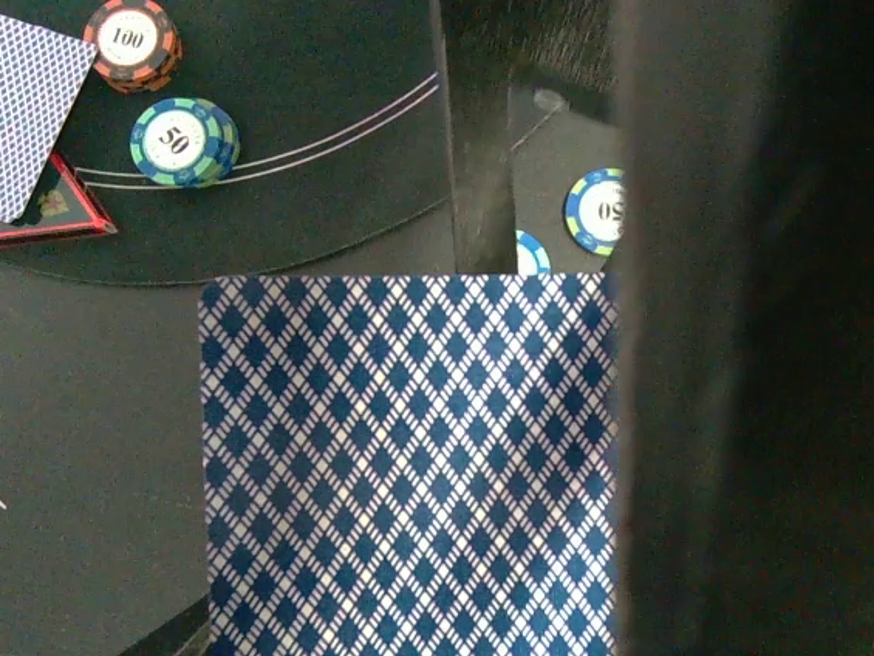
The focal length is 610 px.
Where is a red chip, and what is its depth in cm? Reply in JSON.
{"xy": [132, 39], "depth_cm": 26.7}
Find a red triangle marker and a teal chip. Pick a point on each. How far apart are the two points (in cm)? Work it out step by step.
Red triangle marker: pixel (47, 217), depth ≈ 26.7 cm
Teal chip: pixel (183, 140), depth ≈ 26.5 cm
Offset across the image ≈ 7.1 cm
Depth offset = 26.7 - 26.5 = 0.2 cm
Straight-line distance = √(offset across the image² + depth offset²) = √(7.1² + 0.2²) = 7.1 cm
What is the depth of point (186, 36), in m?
0.28
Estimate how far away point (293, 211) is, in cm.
27.2
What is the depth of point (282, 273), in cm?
27.2
